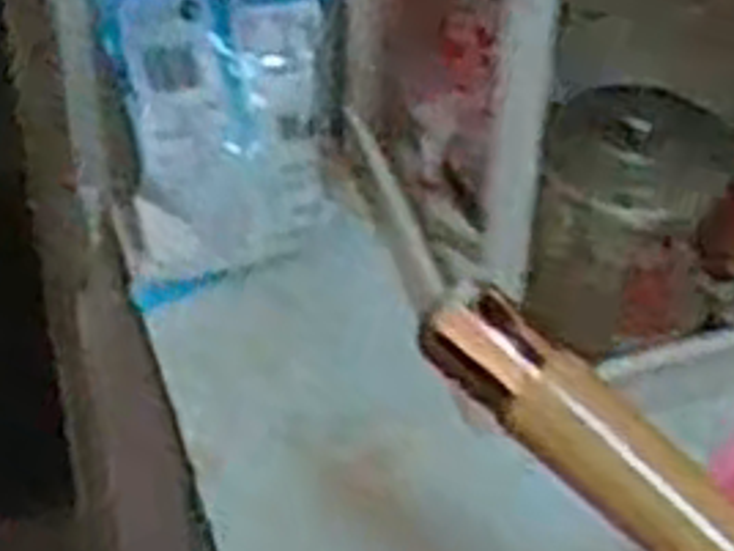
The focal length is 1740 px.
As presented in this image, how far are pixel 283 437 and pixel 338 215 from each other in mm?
118

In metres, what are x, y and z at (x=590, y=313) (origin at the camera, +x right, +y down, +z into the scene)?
(0.091, 0.016, 0.723)

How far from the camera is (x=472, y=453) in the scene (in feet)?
2.45

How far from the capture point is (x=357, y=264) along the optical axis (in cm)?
79.9

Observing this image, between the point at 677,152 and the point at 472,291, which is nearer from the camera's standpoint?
the point at 472,291

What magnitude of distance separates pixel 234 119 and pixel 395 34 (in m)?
0.08

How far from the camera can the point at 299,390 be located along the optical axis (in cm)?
76.4

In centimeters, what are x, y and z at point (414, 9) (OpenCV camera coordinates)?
(2.1, -11.8, 78.4)

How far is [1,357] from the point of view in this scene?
86.43 inches

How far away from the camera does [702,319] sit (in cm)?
73.4

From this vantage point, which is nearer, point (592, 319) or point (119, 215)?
point (592, 319)

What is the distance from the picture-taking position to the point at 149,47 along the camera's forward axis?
2.530ft

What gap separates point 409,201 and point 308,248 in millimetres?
51

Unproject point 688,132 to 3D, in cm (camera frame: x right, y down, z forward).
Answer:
(12.8, -5.7, 71.1)

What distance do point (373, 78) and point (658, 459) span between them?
31.6 centimetres

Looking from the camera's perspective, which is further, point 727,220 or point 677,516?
point 727,220

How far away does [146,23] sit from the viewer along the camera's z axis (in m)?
0.77

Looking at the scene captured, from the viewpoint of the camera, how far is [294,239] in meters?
0.80

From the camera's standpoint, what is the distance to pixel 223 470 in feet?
2.40

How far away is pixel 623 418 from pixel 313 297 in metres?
0.28

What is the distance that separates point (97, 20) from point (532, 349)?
316 millimetres

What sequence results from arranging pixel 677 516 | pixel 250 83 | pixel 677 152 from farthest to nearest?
pixel 250 83 > pixel 677 152 > pixel 677 516

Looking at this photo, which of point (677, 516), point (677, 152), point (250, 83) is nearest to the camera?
point (677, 516)
